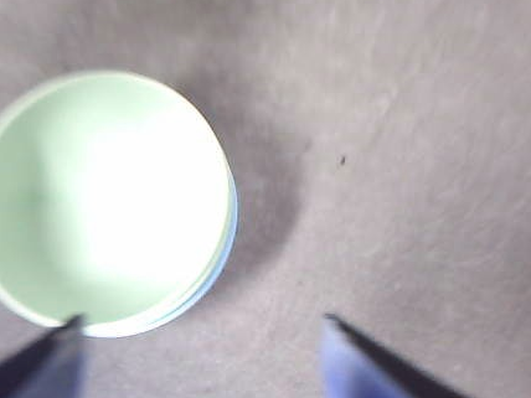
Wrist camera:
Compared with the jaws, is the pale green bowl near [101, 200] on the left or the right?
left
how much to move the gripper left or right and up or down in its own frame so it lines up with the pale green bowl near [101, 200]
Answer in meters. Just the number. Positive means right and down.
[-0.066, 0.045]
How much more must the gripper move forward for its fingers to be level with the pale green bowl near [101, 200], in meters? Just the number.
0.221
